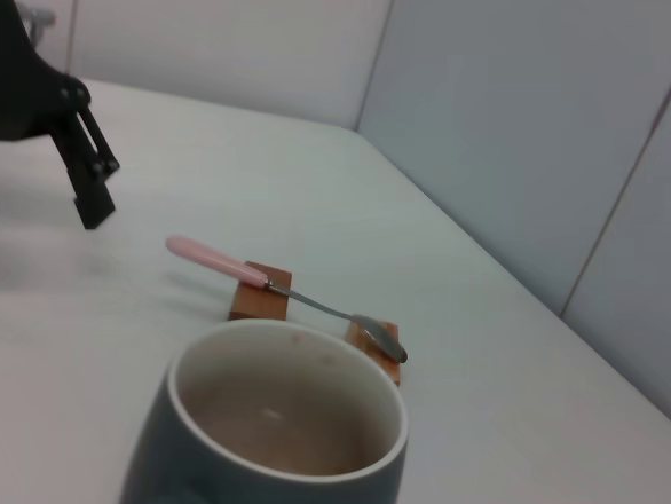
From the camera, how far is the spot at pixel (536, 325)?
roughly 526 millimeters

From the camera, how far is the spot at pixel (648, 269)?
roughly 486 millimeters

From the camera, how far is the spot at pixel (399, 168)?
roughly 788 millimeters

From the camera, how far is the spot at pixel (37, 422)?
roughly 300 millimeters

